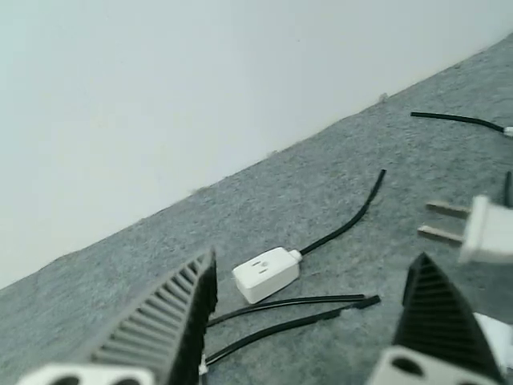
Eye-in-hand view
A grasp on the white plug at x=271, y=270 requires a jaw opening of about 0.033 metres.
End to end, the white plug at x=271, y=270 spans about 0.059 metres.
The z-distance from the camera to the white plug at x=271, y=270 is 0.290 metres.
